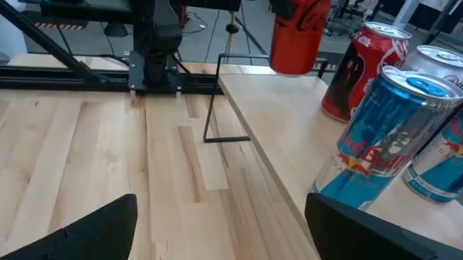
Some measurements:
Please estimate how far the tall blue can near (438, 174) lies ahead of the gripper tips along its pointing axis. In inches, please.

7 in

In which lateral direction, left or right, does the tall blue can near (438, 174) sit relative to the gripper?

Right

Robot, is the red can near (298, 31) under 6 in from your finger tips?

No

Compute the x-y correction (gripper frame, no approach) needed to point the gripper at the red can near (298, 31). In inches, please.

Right: 5 in, then up: 3 in

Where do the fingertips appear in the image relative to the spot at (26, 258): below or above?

Above

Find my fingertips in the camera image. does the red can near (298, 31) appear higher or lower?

Higher

